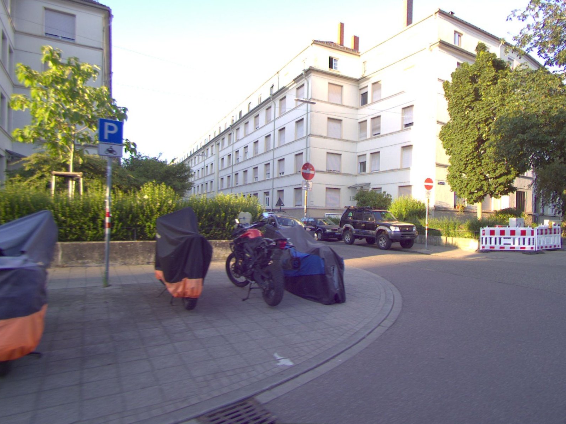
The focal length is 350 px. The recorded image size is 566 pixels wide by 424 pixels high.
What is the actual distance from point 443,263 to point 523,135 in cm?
737

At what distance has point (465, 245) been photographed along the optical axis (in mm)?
16518

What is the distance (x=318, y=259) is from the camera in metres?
5.94

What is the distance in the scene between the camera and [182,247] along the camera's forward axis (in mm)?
4878

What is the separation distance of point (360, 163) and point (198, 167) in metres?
43.7

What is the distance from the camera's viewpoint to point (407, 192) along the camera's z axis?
2721 cm

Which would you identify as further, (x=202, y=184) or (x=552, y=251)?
(x=202, y=184)

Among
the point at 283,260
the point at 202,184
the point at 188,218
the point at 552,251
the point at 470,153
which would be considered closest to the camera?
the point at 283,260

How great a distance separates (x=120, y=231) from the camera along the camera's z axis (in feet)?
29.3

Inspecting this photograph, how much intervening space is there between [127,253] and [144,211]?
1.11 meters

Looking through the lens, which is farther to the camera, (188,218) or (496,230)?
(496,230)

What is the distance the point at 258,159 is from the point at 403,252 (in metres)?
29.0

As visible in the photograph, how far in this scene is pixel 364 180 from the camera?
31290 millimetres

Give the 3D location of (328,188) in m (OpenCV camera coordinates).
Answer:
(4.14, -2.01, 31.45)

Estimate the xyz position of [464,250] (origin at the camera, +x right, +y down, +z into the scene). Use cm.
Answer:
(818, 168, 1547)

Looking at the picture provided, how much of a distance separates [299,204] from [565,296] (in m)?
25.3

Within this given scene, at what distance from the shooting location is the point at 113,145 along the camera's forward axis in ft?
21.5

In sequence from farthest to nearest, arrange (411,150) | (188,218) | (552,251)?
(411,150), (552,251), (188,218)

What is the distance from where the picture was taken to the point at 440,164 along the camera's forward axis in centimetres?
2535

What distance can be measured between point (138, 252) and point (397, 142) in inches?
941

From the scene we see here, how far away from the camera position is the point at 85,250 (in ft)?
27.6

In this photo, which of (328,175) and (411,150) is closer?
(411,150)

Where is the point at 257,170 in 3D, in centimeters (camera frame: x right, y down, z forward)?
(-290, -469, 4076)
